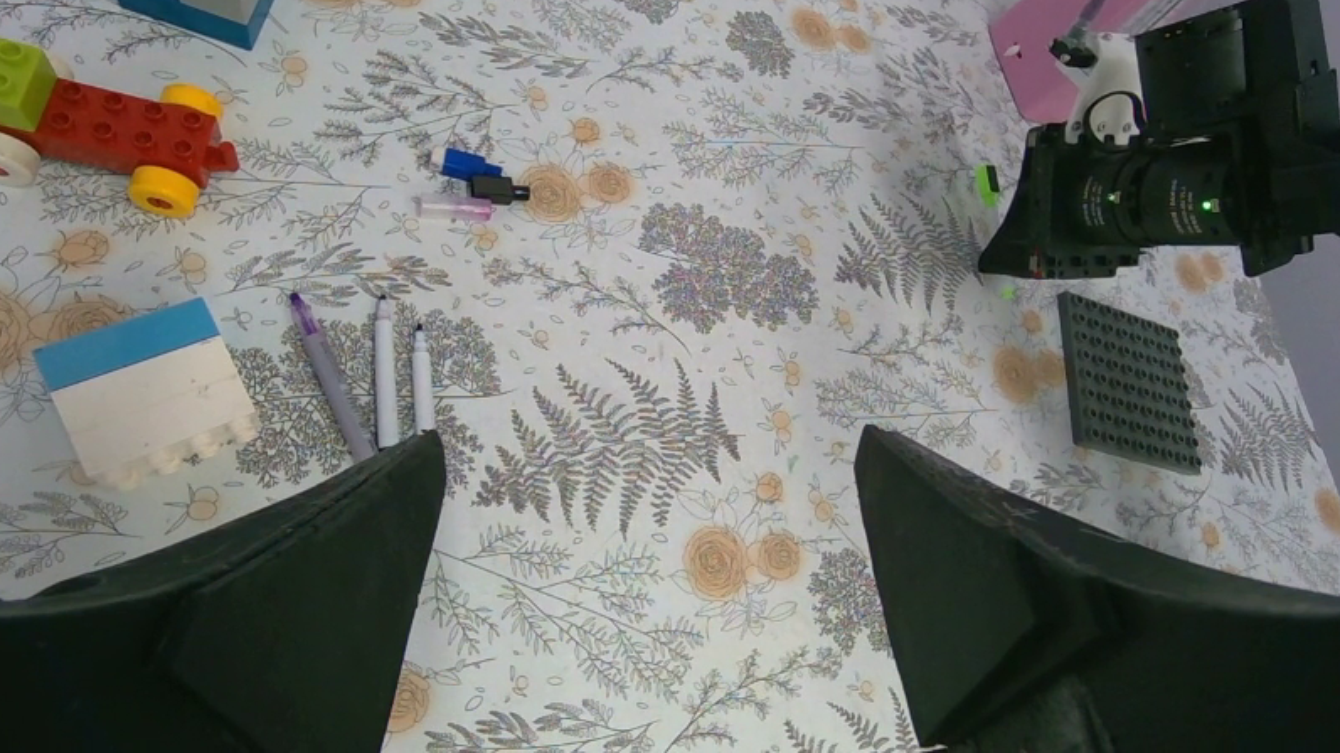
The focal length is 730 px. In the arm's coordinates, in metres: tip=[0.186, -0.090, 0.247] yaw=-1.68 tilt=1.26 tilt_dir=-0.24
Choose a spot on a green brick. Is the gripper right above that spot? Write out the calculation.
Green brick: pixel (0, 78)
Spot straight below the gripper: (475, 554)
Offset right in the image ≈ -0.221 m
Offset up in the image ≈ 0.180 m
Image right, in the arm's axes = (cos(yaw), sin(yaw)) = (cos(-1.68), sin(-1.68)) = (-0.109, -0.994)
Image up, in the arm's axes = (-sin(yaw), cos(yaw)) = (0.994, -0.109)
Move = offset right × image right + offset up × image up = -0.221 × (-0.109, -0.994) + 0.180 × (0.994, -0.109) = (0.203, 0.200) m
New position = tip + move = (0.186, -0.090) + (0.203, 0.200) = (0.389, 0.110) m
Length of the move = √(0.203² + 0.200²) = 0.285 m
Lined up (within 0.02 m)? 0.285 ≥ 0.02, so no
